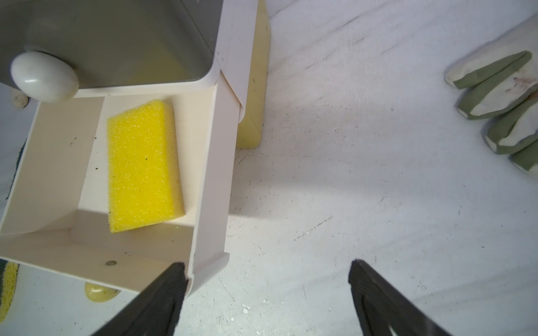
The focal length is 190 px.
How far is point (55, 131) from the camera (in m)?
0.20
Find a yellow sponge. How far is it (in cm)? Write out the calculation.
Location: (144, 186)
Opposite edges: (134, 108), (147, 225)
Size in pixels = √((147 − 134)² + (225 − 108)²) = 118 px
True size ≈ 11.5 cm
Depth = focal length × true size ÷ size in pixels = 190 × 11.5 ÷ 118 = 18.5 cm
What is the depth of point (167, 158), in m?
0.18
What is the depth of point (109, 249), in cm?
20.0
